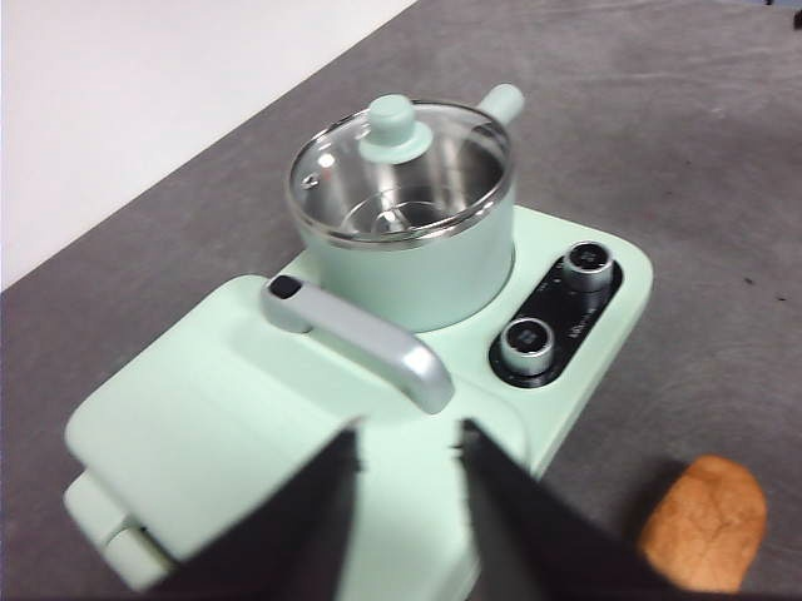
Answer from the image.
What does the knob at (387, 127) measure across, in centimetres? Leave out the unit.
4.1

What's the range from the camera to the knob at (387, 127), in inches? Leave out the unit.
14.1

